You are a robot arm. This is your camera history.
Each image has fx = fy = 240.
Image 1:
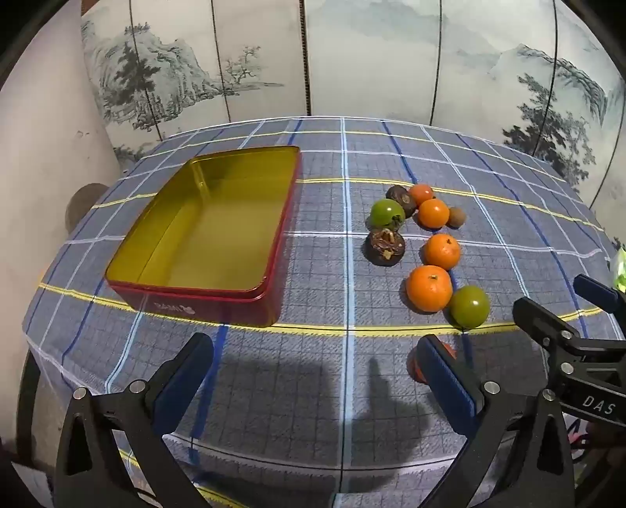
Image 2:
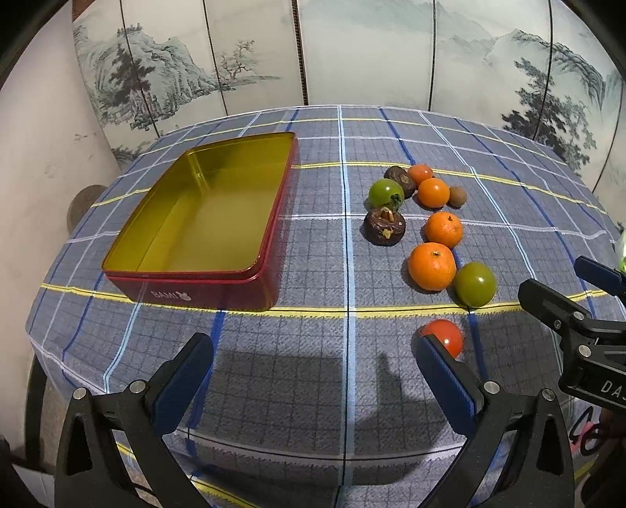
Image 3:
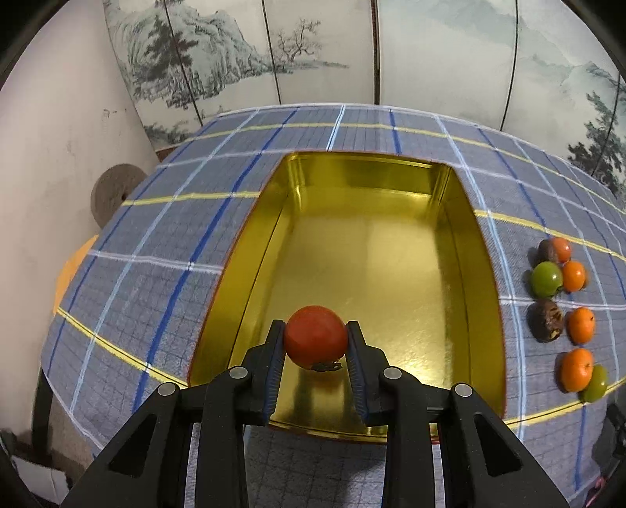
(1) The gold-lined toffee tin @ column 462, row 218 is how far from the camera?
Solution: 179 mm
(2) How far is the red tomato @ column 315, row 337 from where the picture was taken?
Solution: 103 mm
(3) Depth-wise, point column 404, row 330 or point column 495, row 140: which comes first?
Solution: point column 404, row 330
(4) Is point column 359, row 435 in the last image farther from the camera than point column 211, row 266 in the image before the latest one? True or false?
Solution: false
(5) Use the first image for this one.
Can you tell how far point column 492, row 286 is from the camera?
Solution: 200 mm
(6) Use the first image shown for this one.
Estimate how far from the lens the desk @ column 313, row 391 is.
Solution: 154 mm
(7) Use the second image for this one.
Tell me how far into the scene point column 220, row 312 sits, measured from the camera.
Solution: 187 mm
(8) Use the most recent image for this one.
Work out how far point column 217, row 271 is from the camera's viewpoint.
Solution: 212 mm
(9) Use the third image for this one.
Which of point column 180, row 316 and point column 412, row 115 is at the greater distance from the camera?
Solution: point column 412, row 115
